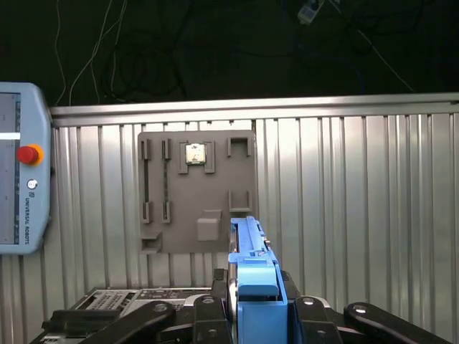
**Question:** Placing a thin print of this photo face up on a lightbox and looking down, which side would the teach pendant appear on: left or right?
**Answer:** left

**Question:** In a mirror-image copy of this picture, where would the disk be relative to the teach pendant: right or left?
**Answer:** left

**Question:** If the camera fired its flash, would the teach pendant catch less of that light than the disk?
**Answer:** yes

**Question:** Pulled directly away from the camera, would the disk lead the way ahead of the teach pendant?
**Answer:** no

